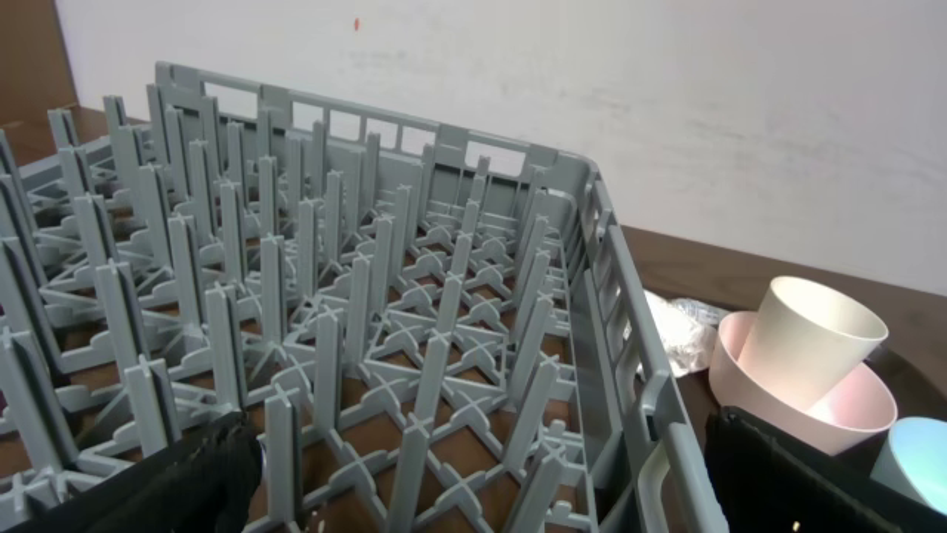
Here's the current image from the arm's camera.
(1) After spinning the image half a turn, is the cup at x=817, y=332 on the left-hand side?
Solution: Yes
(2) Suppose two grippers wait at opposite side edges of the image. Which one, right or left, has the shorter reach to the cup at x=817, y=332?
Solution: Right
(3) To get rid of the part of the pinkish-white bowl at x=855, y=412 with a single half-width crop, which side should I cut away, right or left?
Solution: Right
